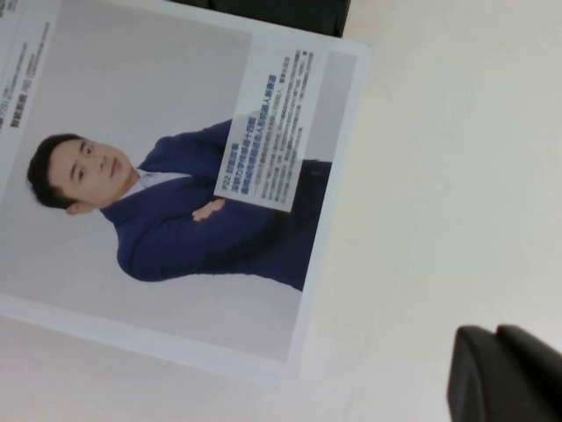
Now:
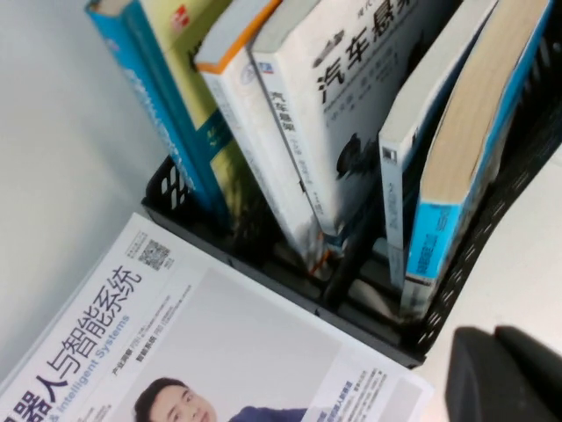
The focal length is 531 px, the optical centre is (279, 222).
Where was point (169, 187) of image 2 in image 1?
out of view
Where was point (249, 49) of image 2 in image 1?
out of view
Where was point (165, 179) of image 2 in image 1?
out of view
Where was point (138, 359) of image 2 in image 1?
[13, 125]
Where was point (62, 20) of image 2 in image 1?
out of view
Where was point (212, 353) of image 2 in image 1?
[101, 93]
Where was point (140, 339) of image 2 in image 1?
[8, 103]
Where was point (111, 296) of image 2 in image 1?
out of view
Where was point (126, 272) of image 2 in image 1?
out of view
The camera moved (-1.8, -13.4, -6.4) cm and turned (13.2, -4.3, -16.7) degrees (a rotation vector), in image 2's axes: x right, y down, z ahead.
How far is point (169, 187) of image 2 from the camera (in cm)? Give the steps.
Match in image 1: out of view, so can't triangulate
Depth by eye ≈ 44.7 cm
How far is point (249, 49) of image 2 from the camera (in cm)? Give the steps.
Match in image 1: out of view, so can't triangulate
Depth by eye ≈ 26.7 cm
